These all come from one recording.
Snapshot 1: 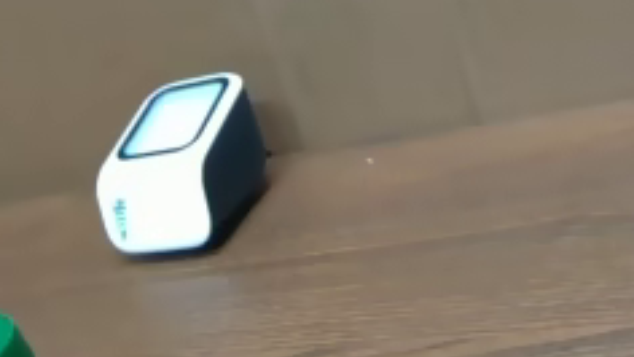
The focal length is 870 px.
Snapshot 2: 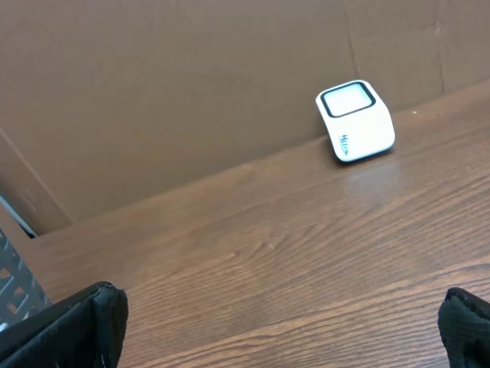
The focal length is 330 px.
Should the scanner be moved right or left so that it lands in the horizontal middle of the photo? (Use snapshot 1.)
right
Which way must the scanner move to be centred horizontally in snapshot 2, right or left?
left
